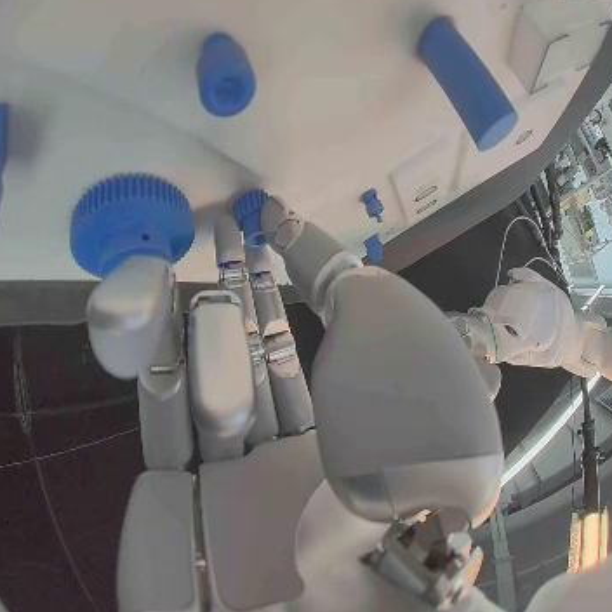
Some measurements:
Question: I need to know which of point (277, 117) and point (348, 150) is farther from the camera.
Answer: point (348, 150)

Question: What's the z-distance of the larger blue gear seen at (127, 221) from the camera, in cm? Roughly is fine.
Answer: roughly 8 cm

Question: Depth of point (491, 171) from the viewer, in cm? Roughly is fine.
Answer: roughly 21 cm

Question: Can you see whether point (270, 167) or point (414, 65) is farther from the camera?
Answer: point (270, 167)

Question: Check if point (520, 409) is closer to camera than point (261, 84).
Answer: nope

